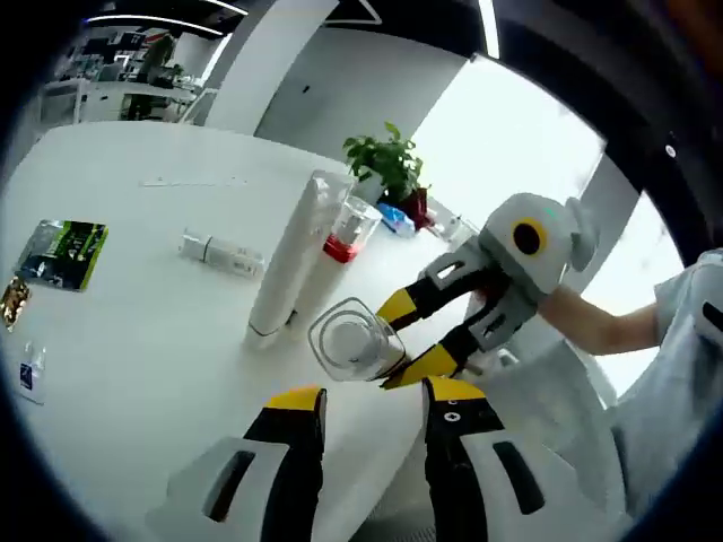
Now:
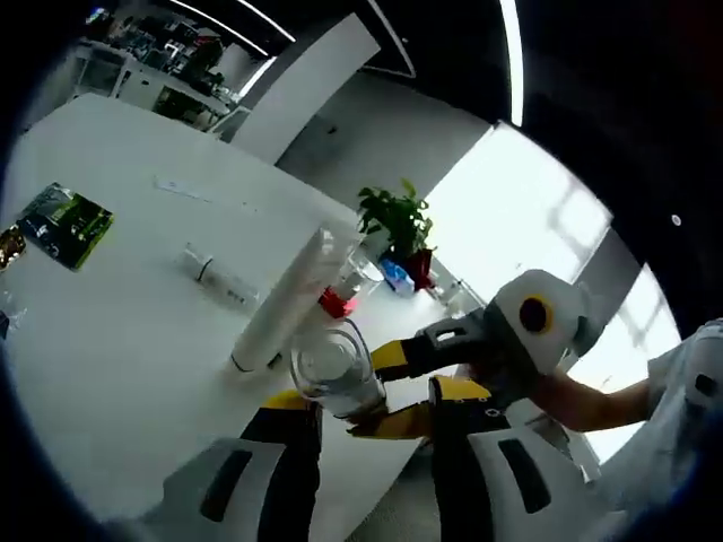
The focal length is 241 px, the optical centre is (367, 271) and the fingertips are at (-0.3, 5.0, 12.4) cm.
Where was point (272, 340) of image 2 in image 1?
[286, 299]
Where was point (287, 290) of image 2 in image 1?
[292, 244]
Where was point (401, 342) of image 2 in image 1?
[407, 289]
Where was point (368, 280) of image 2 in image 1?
[367, 220]
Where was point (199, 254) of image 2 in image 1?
[198, 236]
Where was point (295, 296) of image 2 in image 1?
[300, 249]
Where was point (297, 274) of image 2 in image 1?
[298, 228]
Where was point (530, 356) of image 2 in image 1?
[530, 277]
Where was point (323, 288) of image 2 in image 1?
[326, 236]
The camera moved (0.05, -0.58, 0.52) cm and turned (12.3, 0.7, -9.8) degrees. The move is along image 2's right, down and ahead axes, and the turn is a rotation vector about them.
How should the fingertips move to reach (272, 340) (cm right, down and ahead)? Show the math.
Same point in image 1: (286, 299)
Lens distortion: small
Without the rotation = (286, 299) rotated by (-12.3, -0.7, 9.8) degrees = (271, 338)
Parallax in y = 338 - 340 = -2 px, too small to triangulate
Depth by eye ≈ 17.3 cm
Right of the camera ≈ -7.4 cm
Down from the camera ≈ 5.4 cm
From the fingertips = (right, down, depth) - fingertips = (-7.4, 5.4, 17.3) - (-0.3, 5.0, 12.4) = (-7.1, 0.4, 4.9) cm
Would the fingertips close on that exact spot? no
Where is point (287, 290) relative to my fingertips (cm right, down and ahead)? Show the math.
Same point in image 1: (292, 244)
Lens distortion: small
Without the rotation = (292, 244) rotated by (-12.3, -0.7, 9.8) degrees = (291, 283)
Parallax in y = 283 - 290 = -7 px, too small to triangulate
Depth by eye ≈ 14.9 cm
Right of the camera ≈ -5.2 cm
Down from the camera ≈ 1.2 cm
From the fingertips = (right, down, depth) - fingertips = (-5.2, 1.2, 14.9) - (-0.3, 5.0, 12.4) = (-4.9, -3.8, 2.5) cm
Would the fingertips close on that exact spot? no
